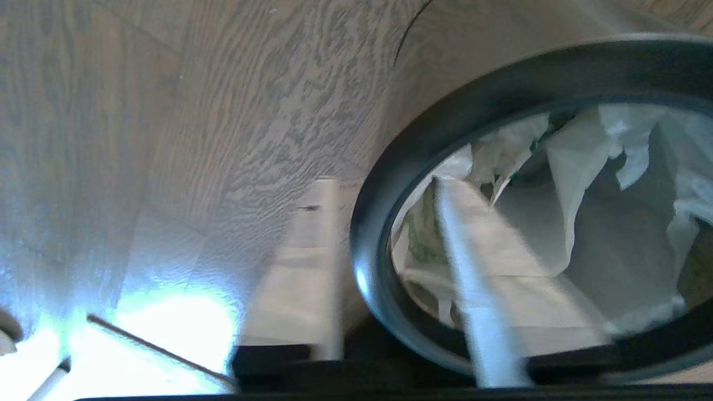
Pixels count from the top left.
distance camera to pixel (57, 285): 87.6 cm.
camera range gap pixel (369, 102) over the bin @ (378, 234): 32.7 cm.
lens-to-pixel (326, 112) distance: 51.0 cm.
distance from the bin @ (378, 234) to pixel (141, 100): 54.2 cm.
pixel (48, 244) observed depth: 79.1 cm.
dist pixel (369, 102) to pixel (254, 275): 42.5 cm.
